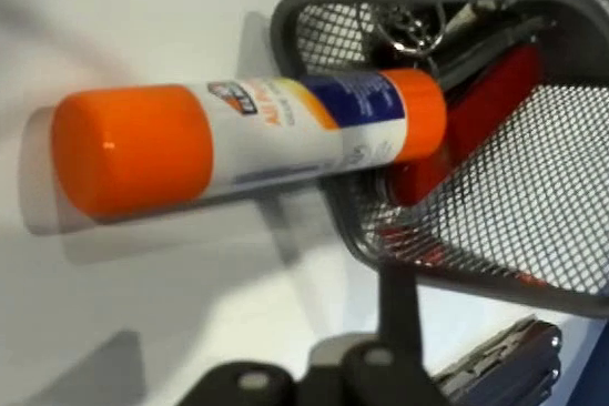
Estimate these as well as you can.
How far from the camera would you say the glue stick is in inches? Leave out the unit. 6.4
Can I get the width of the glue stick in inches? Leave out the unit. 0.9
